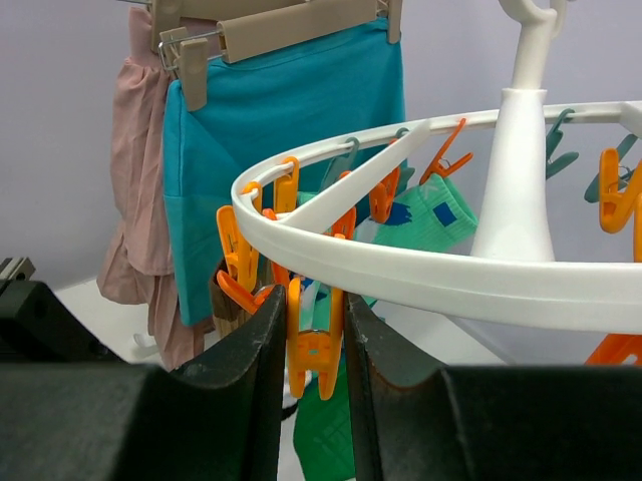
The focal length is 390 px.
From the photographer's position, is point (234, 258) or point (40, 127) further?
point (40, 127)

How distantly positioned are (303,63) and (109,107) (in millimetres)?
429

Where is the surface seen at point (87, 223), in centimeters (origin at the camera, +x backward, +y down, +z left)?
(-70.6, -3.2, 42.1)

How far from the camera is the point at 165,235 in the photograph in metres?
0.35

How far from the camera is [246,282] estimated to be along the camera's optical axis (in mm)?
247

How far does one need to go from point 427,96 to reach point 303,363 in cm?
64.6

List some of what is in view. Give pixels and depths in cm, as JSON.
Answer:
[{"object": "teal garment", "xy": [281, 130], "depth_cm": 36.5}, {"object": "pink garment", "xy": [135, 200], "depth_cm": 35.6}, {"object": "orange peg", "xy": [317, 349], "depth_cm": 13.5}, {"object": "mint-teal sock", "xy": [429, 218], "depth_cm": 39.7}]

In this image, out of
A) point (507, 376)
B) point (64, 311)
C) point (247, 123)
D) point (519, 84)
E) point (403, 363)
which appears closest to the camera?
point (507, 376)

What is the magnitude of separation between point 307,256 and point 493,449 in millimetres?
98

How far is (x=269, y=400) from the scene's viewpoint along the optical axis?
0.302 feet

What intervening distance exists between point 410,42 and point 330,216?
1.973 feet

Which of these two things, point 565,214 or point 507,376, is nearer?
point 507,376

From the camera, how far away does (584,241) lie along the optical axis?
0.56m

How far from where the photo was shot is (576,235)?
567 mm

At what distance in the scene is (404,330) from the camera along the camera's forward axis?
72.3cm

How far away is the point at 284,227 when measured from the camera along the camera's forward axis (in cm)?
13.5

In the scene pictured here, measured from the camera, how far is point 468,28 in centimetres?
58.9

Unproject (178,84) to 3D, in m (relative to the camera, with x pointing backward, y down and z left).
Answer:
(-0.283, -0.114, 0.103)
